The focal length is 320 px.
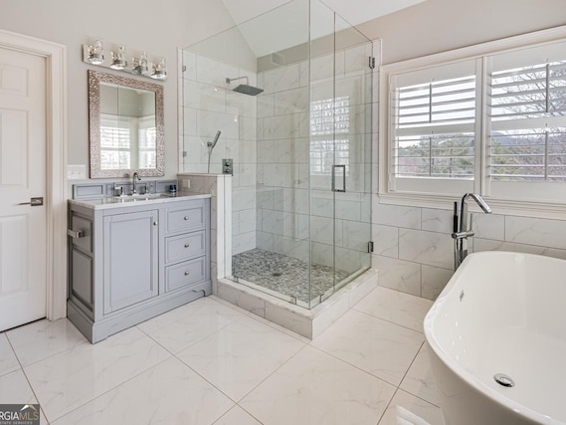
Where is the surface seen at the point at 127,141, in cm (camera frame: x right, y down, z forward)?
(-138, -63, 289)

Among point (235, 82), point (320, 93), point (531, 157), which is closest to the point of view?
point (531, 157)

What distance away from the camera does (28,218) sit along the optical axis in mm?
2486

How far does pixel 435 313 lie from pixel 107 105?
2894 millimetres

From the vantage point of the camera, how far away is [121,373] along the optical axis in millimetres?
1889

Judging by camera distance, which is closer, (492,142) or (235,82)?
(492,142)

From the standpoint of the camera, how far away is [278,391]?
171 centimetres

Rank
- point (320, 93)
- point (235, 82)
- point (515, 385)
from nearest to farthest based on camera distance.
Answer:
point (515, 385)
point (320, 93)
point (235, 82)

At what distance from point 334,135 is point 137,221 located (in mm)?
1768

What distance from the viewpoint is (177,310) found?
2724 mm

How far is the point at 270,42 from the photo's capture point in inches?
131

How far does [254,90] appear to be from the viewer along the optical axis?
367 cm

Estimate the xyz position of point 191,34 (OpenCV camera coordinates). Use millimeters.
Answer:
(-932, -1824, 3296)

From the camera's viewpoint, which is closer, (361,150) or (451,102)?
(451,102)

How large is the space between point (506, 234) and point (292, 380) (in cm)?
201

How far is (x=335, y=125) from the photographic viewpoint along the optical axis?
9.23ft

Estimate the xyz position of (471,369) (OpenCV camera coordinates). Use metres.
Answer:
(1.01, 0.84, 1.66)

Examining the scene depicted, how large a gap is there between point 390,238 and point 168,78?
2.68 meters

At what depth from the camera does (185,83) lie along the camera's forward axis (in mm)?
3267

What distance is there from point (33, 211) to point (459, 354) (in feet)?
9.97

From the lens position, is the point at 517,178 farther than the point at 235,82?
No

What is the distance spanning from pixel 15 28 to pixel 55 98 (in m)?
0.48

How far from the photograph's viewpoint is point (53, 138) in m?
2.49
